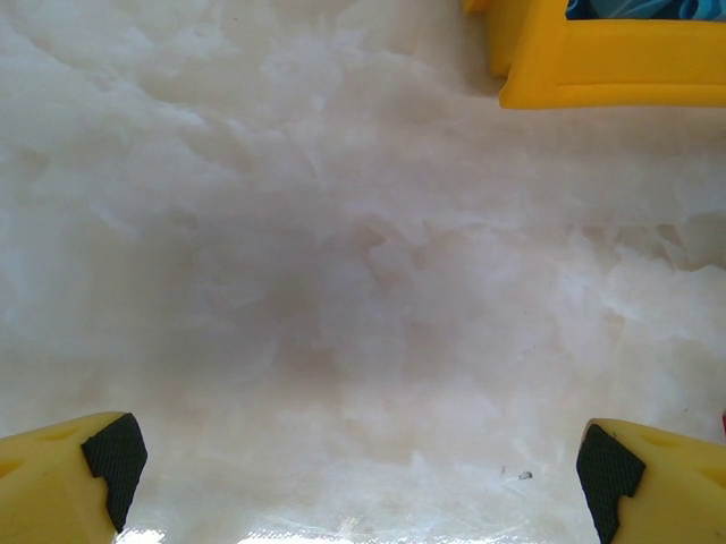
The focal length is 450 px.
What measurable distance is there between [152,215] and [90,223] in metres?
0.02

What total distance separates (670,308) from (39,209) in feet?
0.82

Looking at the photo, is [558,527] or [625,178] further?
[625,178]

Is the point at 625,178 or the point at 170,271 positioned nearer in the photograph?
the point at 170,271

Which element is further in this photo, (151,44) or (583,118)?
(583,118)

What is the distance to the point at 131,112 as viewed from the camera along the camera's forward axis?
160 millimetres

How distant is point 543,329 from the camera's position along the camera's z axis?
0.18m

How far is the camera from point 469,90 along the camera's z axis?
184 mm

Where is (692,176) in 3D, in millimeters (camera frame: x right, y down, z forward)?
(151, -45, 198)

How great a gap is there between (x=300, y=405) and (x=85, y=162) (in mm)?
115

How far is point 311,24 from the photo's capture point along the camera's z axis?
0.17 meters

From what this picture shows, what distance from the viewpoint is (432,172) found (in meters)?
0.18

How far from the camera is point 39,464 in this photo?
0.224 feet

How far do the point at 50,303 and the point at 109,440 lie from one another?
0.09 meters

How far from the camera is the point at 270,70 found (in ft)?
0.56

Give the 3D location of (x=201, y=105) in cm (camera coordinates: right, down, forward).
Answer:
(-5.7, -6.3, 16.5)

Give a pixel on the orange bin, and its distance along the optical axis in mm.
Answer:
(613, 74), 155 mm

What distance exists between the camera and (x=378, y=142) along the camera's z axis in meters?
0.17
